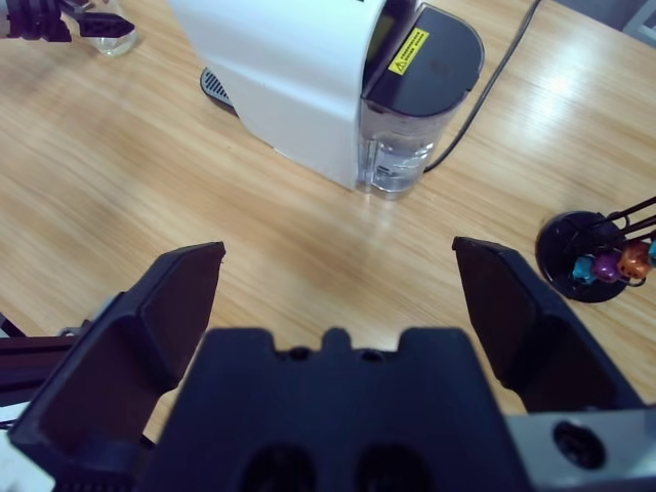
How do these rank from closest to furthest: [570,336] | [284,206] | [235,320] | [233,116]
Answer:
[570,336] < [235,320] < [284,206] < [233,116]

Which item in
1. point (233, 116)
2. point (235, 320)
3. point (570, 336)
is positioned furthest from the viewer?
point (233, 116)

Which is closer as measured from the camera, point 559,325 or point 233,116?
point 559,325

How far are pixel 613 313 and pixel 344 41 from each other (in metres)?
0.405

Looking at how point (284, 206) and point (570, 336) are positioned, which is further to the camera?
point (284, 206)

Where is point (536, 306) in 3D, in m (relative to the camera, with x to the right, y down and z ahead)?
(0.048, 0.011, 0.073)

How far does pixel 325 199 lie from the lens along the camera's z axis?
397mm

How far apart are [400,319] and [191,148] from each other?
1.195 ft

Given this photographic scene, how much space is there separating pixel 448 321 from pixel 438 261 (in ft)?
0.235

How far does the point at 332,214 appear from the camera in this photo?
0.392 meters

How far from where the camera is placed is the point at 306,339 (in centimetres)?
36.1

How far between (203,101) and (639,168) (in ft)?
1.953

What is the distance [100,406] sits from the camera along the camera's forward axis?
0.065 m

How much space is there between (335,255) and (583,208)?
31.4cm

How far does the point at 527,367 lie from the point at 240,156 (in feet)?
1.377

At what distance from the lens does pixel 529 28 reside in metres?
0.433

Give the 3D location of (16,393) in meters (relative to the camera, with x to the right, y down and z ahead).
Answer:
(-0.259, 0.108, 0.236)

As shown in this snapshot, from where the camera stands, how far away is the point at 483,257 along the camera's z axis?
0.099m

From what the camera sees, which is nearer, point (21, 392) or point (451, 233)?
point (21, 392)

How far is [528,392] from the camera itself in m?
0.081

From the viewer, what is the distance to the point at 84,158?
1.413 feet

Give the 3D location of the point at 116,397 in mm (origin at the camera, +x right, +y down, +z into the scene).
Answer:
(-51, 32, 70)

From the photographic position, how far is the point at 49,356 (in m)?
0.265
